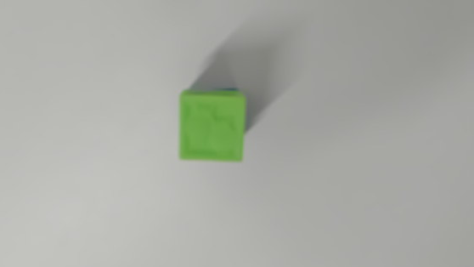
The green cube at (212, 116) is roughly 53 millimetres across.
